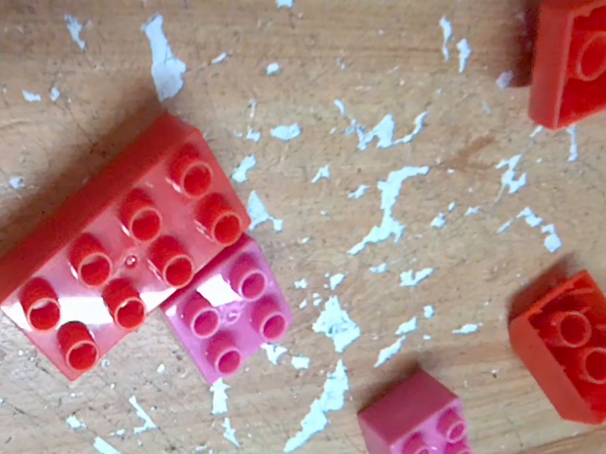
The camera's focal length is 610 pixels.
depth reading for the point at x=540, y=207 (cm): 26.6
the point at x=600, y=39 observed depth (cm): 21.7
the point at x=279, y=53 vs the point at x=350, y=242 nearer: point at x=279, y=53
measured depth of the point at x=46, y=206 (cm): 15.1
